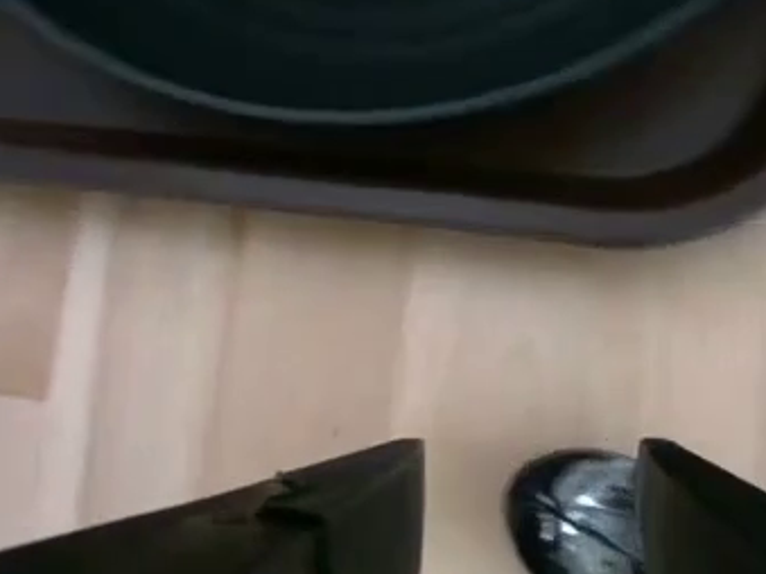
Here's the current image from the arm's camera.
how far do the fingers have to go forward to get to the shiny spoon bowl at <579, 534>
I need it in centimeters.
4.4 cm
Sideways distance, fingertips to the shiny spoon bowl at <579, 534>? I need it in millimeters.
Right 14 mm
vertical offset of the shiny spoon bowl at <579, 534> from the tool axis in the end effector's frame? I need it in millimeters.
Down 40 mm
